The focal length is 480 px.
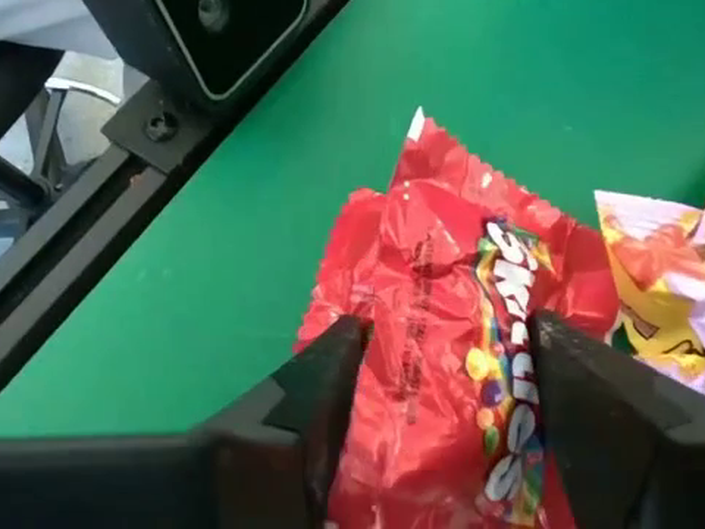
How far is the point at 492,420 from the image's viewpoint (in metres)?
0.084

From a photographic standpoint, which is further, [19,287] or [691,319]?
[19,287]

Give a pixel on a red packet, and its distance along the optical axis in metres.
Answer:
(435, 324), 0.090 metres

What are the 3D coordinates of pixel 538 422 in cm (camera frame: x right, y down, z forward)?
(3.7, 3.2, 9.3)

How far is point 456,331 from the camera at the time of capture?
0.089 m

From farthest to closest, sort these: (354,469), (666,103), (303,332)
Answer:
1. (666,103)
2. (303,332)
3. (354,469)

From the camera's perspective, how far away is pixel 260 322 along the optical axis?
0.114 meters

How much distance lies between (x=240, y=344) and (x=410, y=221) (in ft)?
0.160

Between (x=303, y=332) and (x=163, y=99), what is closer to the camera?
(x=303, y=332)

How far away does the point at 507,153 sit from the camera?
12.5cm

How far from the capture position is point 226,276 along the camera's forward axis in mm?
118

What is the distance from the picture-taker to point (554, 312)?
100 mm

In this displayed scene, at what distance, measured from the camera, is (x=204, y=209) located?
0.123 m

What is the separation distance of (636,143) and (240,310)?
4.46 inches

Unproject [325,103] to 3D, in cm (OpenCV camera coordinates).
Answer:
(-0.7, -4.4, 13.0)

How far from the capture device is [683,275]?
0.093 m

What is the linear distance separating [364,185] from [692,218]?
0.080 meters
